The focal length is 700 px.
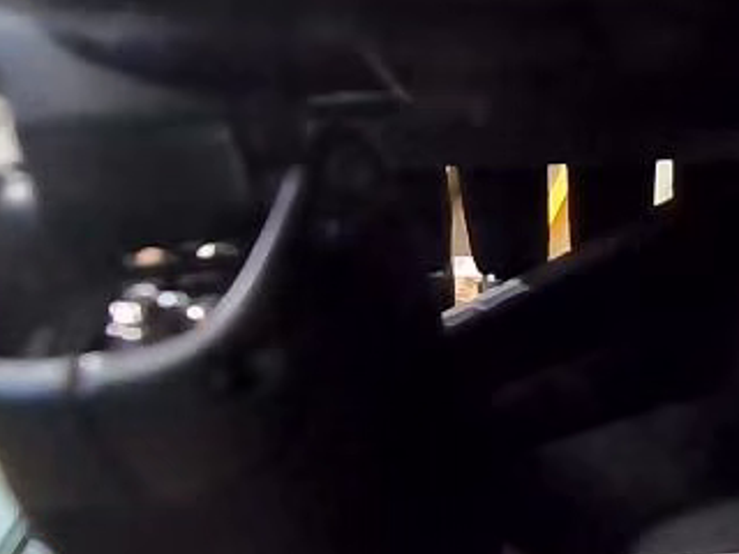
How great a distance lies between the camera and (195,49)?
0.056 m

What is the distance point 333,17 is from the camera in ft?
0.177

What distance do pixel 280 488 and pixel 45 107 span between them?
3.5cm

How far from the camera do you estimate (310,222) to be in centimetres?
5.5

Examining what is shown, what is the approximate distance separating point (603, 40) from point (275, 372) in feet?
0.118

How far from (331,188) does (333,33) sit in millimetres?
11

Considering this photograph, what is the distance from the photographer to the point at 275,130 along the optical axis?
0.186 feet

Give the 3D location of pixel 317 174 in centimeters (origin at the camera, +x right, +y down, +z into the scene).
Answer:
(-0.4, -0.8, 5.7)

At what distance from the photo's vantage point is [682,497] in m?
0.082

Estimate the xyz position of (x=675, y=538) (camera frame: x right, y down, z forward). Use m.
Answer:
(0.040, 0.035, 0.084)

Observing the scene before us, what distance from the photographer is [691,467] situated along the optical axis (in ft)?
0.262

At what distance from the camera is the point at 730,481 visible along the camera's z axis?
0.263 ft

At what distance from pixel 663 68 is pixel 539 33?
0.035 feet

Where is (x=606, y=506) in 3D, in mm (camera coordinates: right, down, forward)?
(30, 30, 83)

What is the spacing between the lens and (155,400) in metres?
0.052

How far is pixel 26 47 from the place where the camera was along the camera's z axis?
59 millimetres
